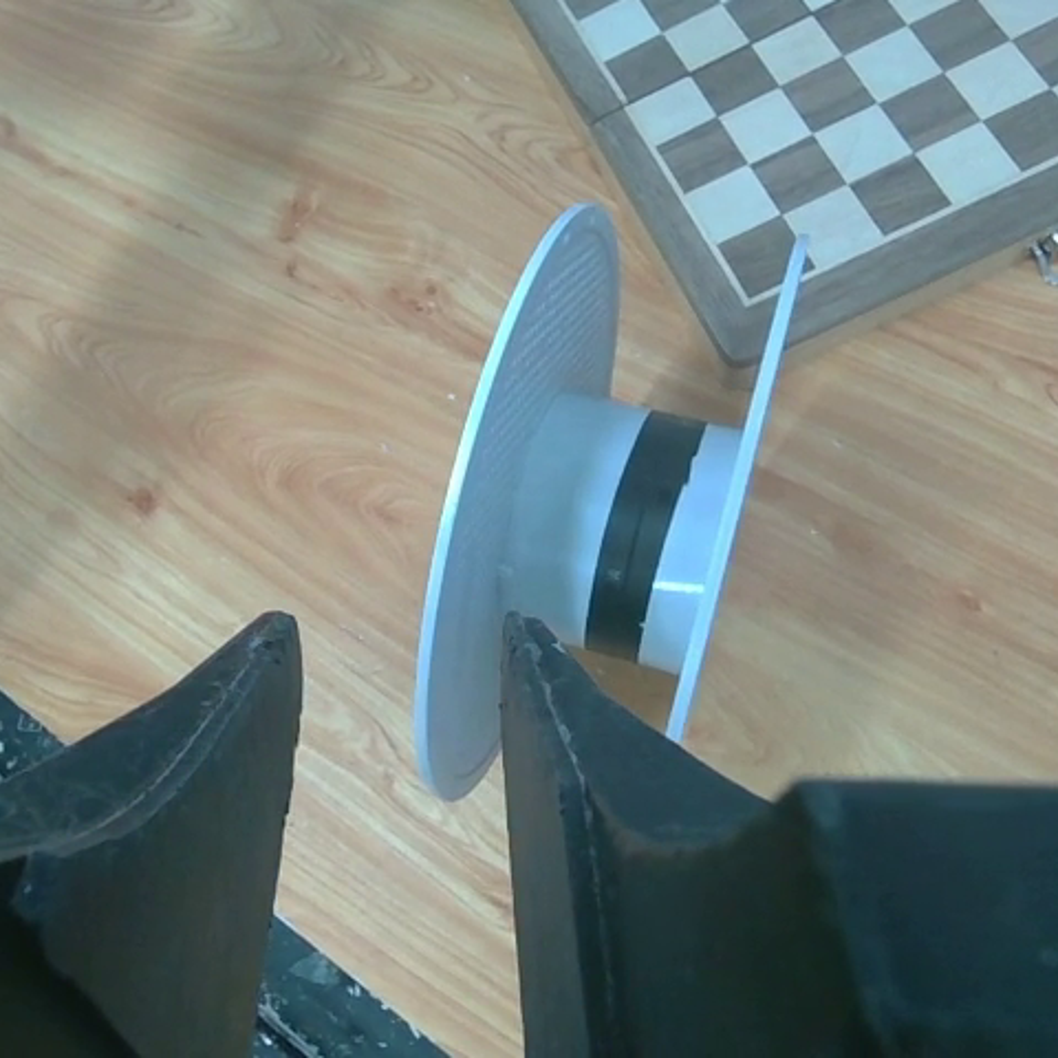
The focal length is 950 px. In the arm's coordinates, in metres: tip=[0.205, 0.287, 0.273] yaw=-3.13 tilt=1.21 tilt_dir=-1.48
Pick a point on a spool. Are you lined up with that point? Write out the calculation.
Spool: at (596, 501)
Where the gripper would land if it went straight down: (559, 761)
Gap right in the image ~ 0.029 m
Gap up in the image ~ 0.063 m
Image right, in the arm's axes = (cos(yaw), sin(yaw)) = (cos(-3.13), sin(-3.13)) = (-1.000, -0.012)
Image up, in the arm's axes = (-sin(yaw), cos(yaw)) = (0.012, -1.000)
Move = gap right * image right + gap up * image up = 0.029 * (-1.000, -0.012) + 0.063 * (0.012, -1.000) = (-0.028, -0.063) m
Target = tip + move = (0.205, 0.287) + (-0.028, -0.063) = (0.177, 0.224) m
Distance to move = sqrt((-0.028)**2 + (-0.063)**2) = 0.069 m
Lined up (within 0.02 m)? 0.069 >= 0.02, so no
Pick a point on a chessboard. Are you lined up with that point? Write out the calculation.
Chessboard: at (926, 131)
Where the gripper would land if it went straight down: (559, 761)
Gap right in the image ~ 0.176 m
Gap up in the image ~ 0.258 m
Image right, in the arm's axes = (cos(yaw), sin(yaw)) = (cos(-3.13), sin(-3.13)) = (-1.000, -0.012)
Image up, in the arm's axes = (-sin(yaw), cos(yaw)) = (0.012, -1.000)
Move = gap right * image right + gap up * image up = 0.176 * (-1.000, -0.012) + 0.258 * (0.012, -1.000) = (-0.173, -0.260) m
Target = tip + move = (0.205, 0.287) + (-0.173, -0.260) = (0.032, 0.027) m
Distance to move = sqrt((-0.173)**2 + (-0.260)**2) = 0.312 m
Lined up (within 0.02 m)? 0.312 >= 0.02, so no
